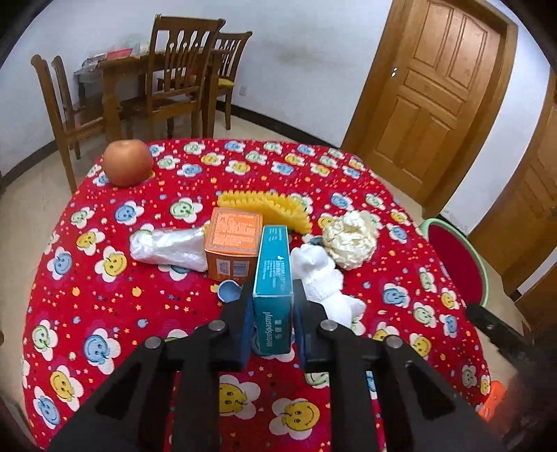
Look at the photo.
<question>Give the depth of the red smiley-print cloth at (109, 294) relative to the camera. (in inches)</question>
<answer>5.6 inches</answer>
<question>How far from the camera would you say the orange box at (233, 237) is in inches?</question>
<answer>6.4 inches</answer>
<question>Can you estimate how wide the teal box at (273, 297) actually is in inches?</question>
<answer>0.7 inches</answer>
<question>Give me the range from the camera to the teal box at (273, 297). (in inches)</question>
<answer>3.8 inches</answer>
